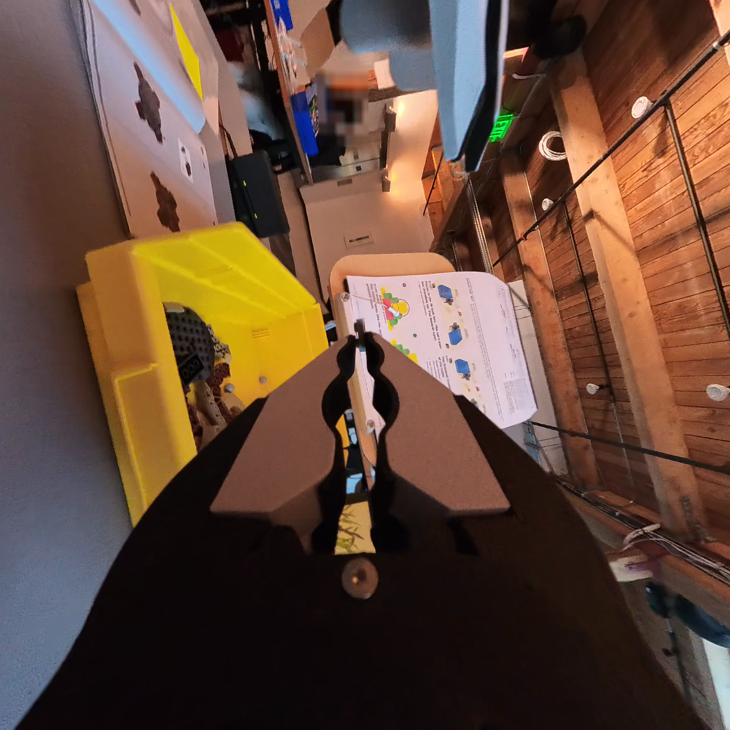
- Distance to pixel x=722, y=599 exceeds distance to pixel x=449, y=99 by how much?
- Depth difference is 199.2 cm.
- Please compute the straight-line distance between pixel x=225, y=51 and pixel x=656, y=305.
- ~425.4 cm
- Is pixel x=304, y=338 out past 21 cm from the camera?
- yes
- Please give distance of pixel x=449, y=99 from pixel x=722, y=599.
- 358.0 cm
